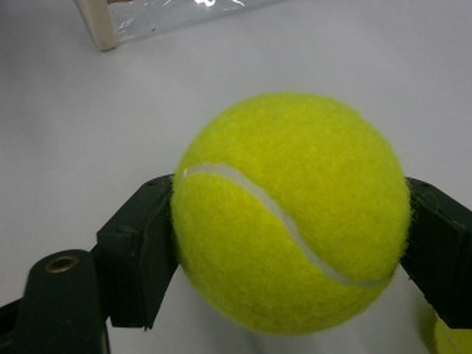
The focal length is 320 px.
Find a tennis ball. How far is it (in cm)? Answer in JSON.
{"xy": [291, 207], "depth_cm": 6.5}
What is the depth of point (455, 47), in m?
0.227
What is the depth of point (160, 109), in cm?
18.2
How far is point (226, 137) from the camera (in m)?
0.072
